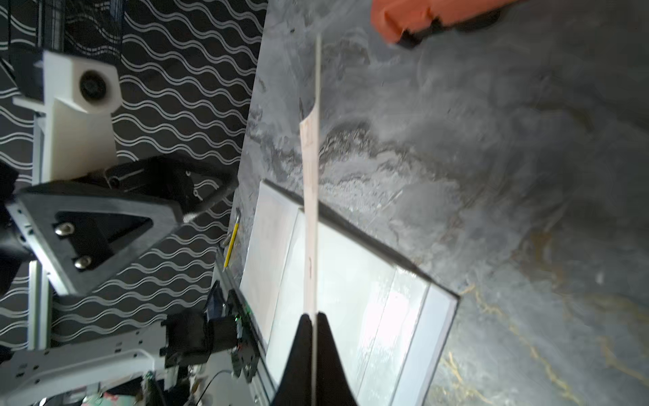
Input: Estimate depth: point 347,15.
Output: about 31.4 cm
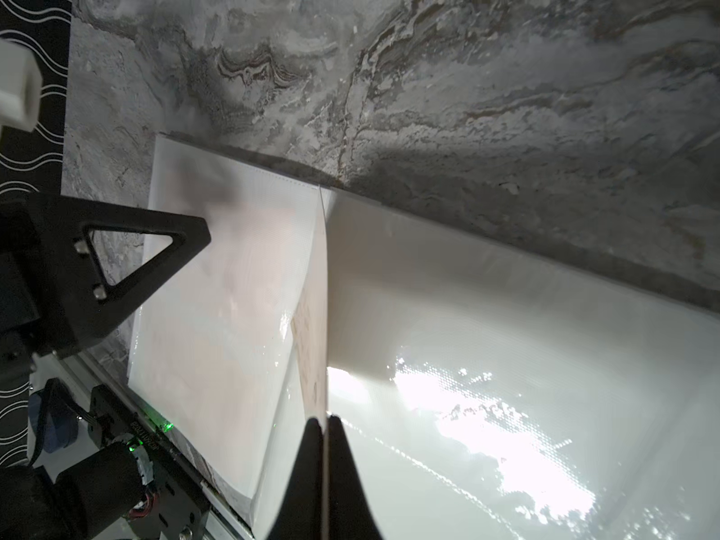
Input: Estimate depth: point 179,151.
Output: about 22.8 cm
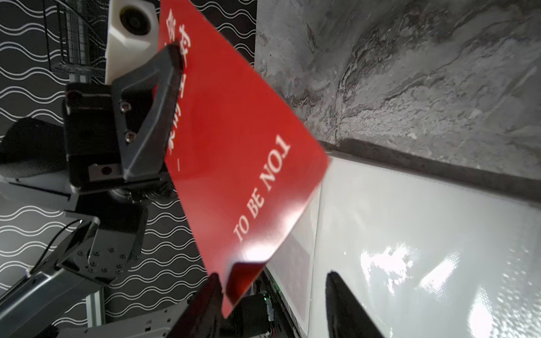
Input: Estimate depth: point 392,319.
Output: about 17.4 cm
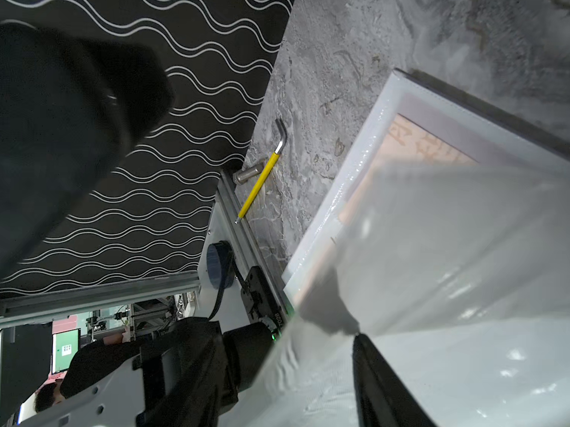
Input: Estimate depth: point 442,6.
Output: about 16.3 cm
